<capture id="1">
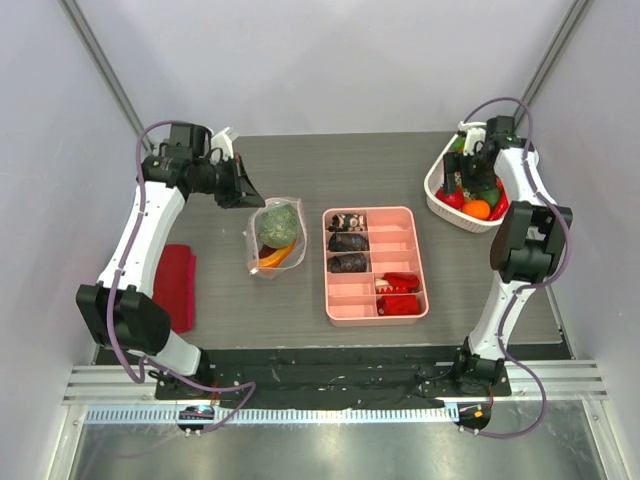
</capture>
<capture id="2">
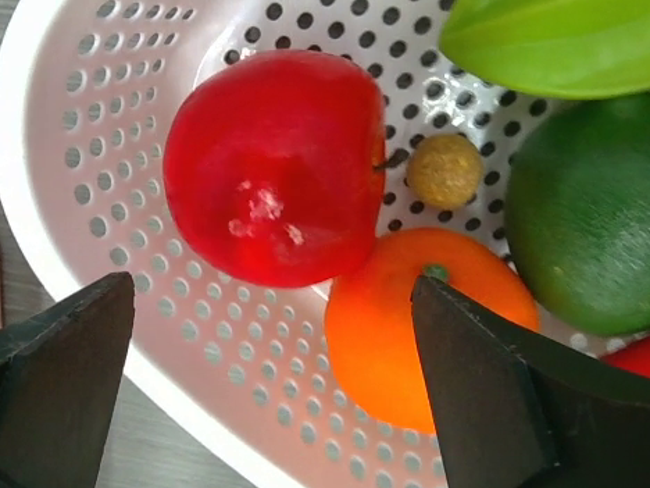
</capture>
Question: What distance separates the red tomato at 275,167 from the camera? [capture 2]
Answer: 5.8in

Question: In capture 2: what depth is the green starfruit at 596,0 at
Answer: 6.1in

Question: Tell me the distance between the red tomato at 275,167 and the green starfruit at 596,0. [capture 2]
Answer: 4.0in

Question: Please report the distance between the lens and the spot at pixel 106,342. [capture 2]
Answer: 4.9in

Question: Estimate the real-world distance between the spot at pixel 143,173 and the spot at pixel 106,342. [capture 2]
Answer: 3.6in

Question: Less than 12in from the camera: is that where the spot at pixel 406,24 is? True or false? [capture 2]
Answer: true

